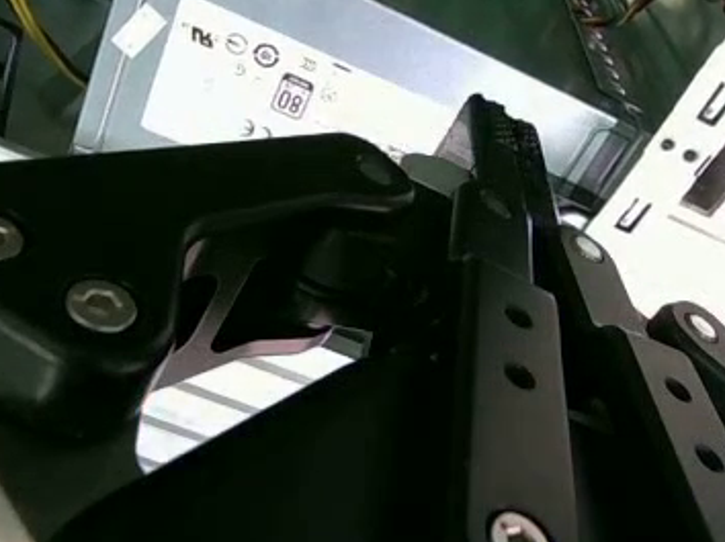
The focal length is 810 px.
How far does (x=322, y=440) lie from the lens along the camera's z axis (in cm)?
7.9

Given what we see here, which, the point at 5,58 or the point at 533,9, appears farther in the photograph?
the point at 533,9

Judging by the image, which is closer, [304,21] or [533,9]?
[304,21]

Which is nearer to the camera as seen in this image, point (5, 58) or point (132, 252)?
point (132, 252)

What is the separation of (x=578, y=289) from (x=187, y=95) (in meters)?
0.144

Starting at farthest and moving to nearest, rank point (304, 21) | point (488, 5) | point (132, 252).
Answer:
1. point (488, 5)
2. point (304, 21)
3. point (132, 252)

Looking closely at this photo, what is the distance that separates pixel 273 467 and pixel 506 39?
175 mm

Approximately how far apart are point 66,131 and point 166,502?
0.204 metres

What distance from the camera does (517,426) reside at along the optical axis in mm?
75

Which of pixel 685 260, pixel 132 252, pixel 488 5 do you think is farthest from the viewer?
pixel 685 260

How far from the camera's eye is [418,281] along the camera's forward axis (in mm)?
112

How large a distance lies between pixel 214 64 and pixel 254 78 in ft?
0.037

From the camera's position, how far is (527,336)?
8.9 cm

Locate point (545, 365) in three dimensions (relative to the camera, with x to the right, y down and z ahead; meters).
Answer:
(0.019, 0.010, 0.085)

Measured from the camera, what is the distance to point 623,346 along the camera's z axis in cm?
9.6

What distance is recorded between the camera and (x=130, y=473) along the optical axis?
2.94 inches

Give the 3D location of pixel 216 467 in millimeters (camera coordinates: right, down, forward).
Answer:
(-12, 17, 73)

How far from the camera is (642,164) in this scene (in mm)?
204

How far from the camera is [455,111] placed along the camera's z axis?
21.5cm

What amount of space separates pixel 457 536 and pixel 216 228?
4.6cm

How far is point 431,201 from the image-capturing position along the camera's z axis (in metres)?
0.120

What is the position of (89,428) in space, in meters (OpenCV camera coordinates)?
(-0.024, 0.014, 0.075)
